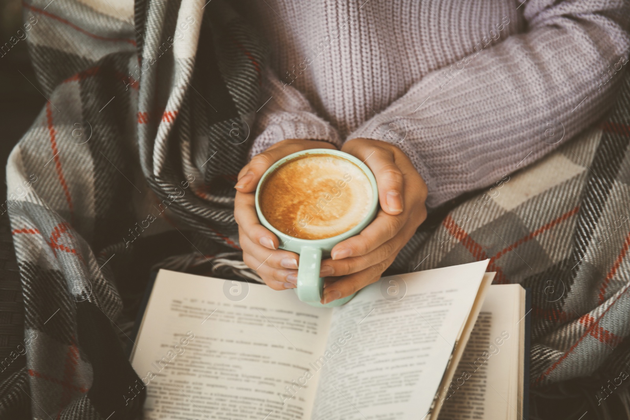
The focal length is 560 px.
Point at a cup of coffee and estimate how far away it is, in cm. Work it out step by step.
Location: (316, 209)
Edges: (302, 301), (325, 148)
Apparent span = √((325 − 302)² + (301 − 148)²) = 155 px
Actual span ≈ 11.8 cm
Distance = focal length × actual span ÷ apparent span = 560 × 11.8 ÷ 155 = 42.6 cm
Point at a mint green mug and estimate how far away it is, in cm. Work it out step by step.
Location: (316, 245)
Edges: (308, 303), (327, 148)
Apparent span = √((327 − 308)² + (303 − 148)²) = 156 px
Actual span ≈ 11.2 cm
Distance = focal length × actual span ÷ apparent span = 560 × 11.2 ÷ 156 = 40.2 cm
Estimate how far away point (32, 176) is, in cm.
50.5
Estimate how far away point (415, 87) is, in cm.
56.1
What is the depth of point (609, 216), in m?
0.493
